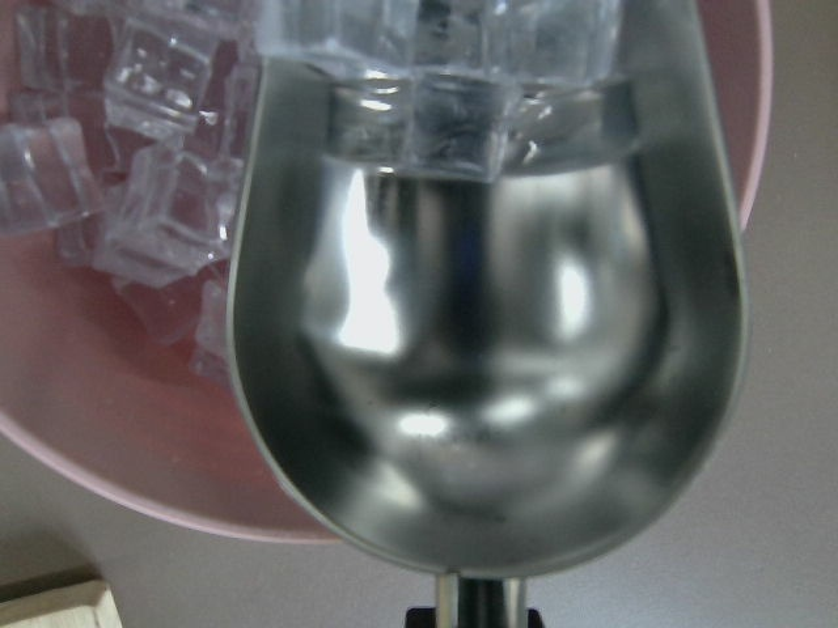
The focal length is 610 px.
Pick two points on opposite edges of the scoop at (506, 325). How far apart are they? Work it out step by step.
True size ≈ 10.5 cm
Edge pixels: (231, 367), (743, 289)
Size in the image = sqrt((743 - 231)^2 + (367 - 289)^2) = 518 px
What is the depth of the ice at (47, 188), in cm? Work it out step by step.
True size ≈ 2.5 cm
Edge pixels: (41, 124), (52, 227)
Size in the image = sqrt((52 - 41)^2 + (227 - 124)^2) = 104 px
Distance = focal length * true size / size in the image = 610 * 2.5 / 104 = 14.7 cm
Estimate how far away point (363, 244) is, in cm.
14.3
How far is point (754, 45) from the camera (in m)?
0.14
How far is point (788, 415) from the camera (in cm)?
28.5
